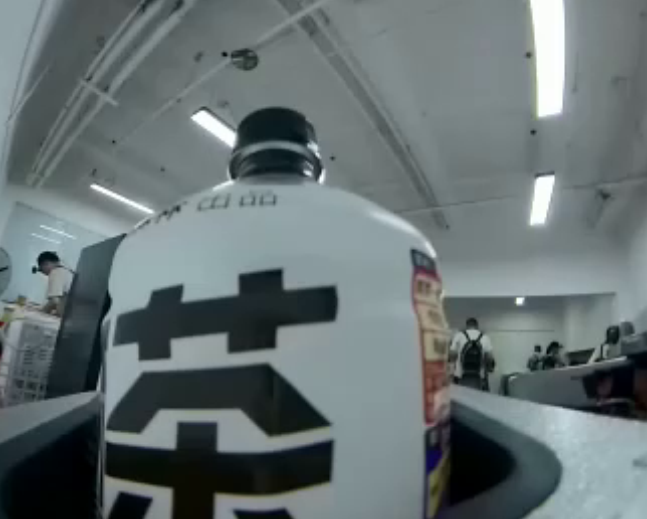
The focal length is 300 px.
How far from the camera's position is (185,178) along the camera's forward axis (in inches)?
197.16

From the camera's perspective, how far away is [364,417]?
76 millimetres

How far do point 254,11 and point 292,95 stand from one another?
1052 mm

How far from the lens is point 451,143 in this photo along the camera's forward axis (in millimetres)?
3343

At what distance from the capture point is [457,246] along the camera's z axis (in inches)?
209.66

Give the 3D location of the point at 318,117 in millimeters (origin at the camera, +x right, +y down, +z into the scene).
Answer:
(-22, -1668, 3380)

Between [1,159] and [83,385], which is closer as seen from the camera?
[83,385]

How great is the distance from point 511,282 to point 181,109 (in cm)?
564.0

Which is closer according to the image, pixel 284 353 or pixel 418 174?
pixel 284 353

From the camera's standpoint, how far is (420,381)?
0.282 ft

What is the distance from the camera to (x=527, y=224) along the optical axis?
4.609 meters

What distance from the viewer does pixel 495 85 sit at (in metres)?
2.451

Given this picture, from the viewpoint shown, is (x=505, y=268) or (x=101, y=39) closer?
(x=101, y=39)

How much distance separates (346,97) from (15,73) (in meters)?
2.901

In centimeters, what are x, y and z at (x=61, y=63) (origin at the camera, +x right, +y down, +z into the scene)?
(-252.1, -197.8, 195.9)

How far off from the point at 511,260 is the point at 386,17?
14.265 feet

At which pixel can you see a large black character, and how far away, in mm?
(266,479), 67 mm

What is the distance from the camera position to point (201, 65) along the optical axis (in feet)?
8.631
